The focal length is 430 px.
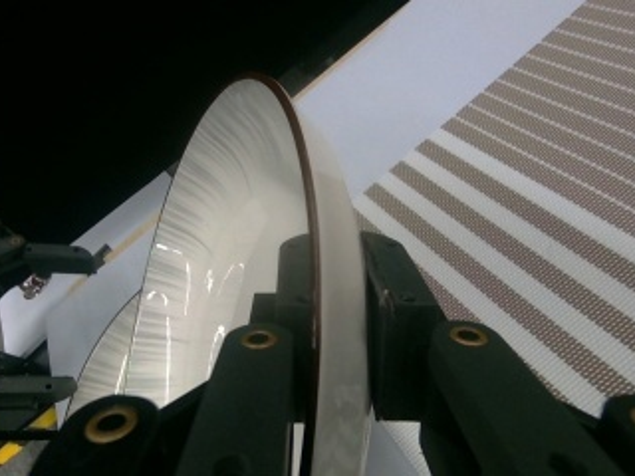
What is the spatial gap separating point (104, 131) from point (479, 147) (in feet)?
1.168

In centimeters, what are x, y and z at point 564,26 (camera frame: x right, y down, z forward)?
(16.4, -14.1, 29.2)

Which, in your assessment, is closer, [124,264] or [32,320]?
[124,264]

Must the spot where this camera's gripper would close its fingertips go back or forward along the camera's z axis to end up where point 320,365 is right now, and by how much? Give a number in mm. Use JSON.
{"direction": "back", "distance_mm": 41}

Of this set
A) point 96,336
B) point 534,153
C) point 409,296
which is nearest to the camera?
point 409,296

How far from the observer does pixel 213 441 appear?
1.97 inches

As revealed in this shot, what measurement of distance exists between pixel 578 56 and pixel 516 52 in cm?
3.7

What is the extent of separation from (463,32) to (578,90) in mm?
103

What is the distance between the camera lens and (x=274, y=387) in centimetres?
5.9

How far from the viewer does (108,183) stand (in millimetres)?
470

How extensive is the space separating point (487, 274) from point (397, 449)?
0.098m

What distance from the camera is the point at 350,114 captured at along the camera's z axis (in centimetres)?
33.5

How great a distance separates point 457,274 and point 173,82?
32.6 centimetres

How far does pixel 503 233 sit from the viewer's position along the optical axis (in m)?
0.238

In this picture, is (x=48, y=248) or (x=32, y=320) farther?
(x=32, y=320)

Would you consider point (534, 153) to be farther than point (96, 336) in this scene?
No

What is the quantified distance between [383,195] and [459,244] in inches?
2.41

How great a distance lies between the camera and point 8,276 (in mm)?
260

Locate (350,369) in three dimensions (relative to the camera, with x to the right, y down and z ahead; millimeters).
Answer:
(6, 23, 77)

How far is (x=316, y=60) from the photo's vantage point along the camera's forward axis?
1.369 ft

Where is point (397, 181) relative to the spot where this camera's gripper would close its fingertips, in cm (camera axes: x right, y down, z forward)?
(4.9, -4.3, 17.1)

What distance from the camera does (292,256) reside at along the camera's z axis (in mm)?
94

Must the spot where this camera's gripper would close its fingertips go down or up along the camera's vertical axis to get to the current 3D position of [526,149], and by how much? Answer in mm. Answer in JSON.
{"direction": "up", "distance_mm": 58}

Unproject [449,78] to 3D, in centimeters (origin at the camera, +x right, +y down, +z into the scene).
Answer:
(9.4, -11.4, 31.1)

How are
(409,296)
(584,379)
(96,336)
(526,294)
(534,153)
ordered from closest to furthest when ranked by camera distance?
1. (409,296)
2. (584,379)
3. (526,294)
4. (534,153)
5. (96,336)

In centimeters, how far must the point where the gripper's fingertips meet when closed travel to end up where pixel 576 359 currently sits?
14.5

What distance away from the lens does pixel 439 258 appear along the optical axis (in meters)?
0.245
